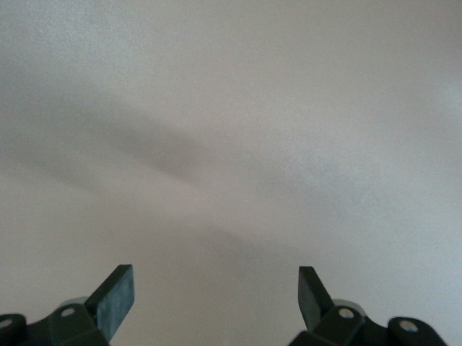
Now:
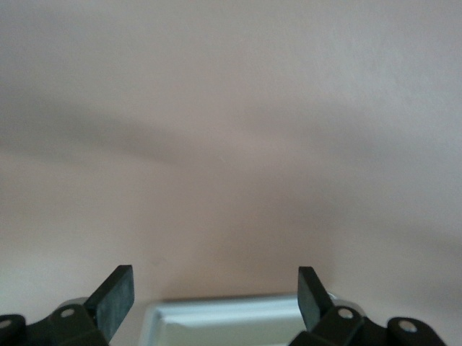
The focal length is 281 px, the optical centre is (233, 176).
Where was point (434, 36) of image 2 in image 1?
[405, 308]
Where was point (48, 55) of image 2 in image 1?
[41, 284]
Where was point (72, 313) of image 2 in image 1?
on the gripper
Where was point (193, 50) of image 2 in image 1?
[190, 297]
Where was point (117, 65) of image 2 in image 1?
hidden
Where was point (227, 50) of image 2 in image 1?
[222, 300]
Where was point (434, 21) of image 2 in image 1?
[405, 298]
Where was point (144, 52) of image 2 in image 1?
[141, 293]
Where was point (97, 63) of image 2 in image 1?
hidden
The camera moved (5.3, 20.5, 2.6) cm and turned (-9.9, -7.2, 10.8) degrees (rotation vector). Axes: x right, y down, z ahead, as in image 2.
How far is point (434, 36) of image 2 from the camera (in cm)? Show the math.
Match in image 1: (405, 308)
Lens distortion: small
With the camera's turn undone = (405, 308) rotated by (9.9, 7.2, -10.8) degrees = (465, 224)
Disparity in y = 224 - 36 = 188 px
Pixels from centre = 224 - 176 = 48 px
Depth = (focal length * move down - pixels from centre * move ahead) / disparity = (281 * 20.5 - 48 * 2.6) / 188 = (5760.5 - 124.8) / 188 = 5635.7 / 188 = 30.0 cm
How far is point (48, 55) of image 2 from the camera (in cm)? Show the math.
Match in image 1: (41, 284)
Lens distortion: small
With the camera's turn undone = (41, 284) rotated by (9.9, 7.2, -10.8) degrees = (113, 253)
Disparity in y = 253 - 55 = 198 px
Pixels from centre = 253 - 176 = 77 px
Depth = (focal length * move down - pixels from centre * move ahead) / disparity = (281 * 20.5 - 77 * 2.6) / 198 = (5760.5 - 200.2) / 198 = 5560.3 / 198 = 28.1 cm
